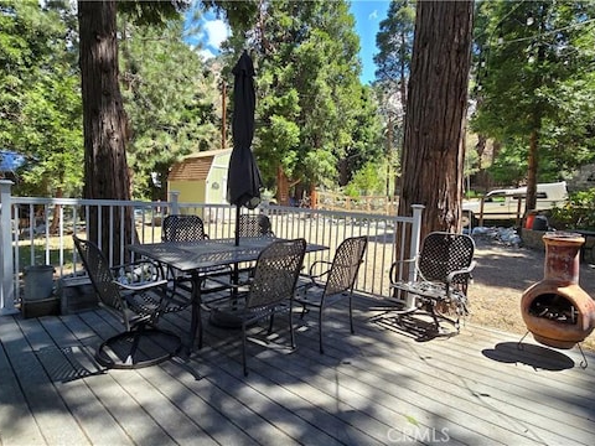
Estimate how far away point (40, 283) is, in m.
3.393
